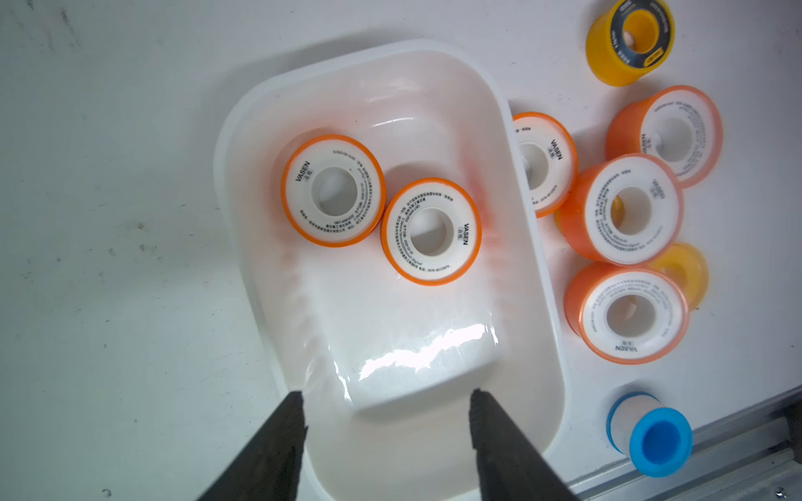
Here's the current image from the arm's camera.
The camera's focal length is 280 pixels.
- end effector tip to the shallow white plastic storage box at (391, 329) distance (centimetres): 12.6
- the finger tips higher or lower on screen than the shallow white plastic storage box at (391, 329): lower
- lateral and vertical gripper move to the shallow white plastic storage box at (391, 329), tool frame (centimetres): left by 0.5 / down by 6.6
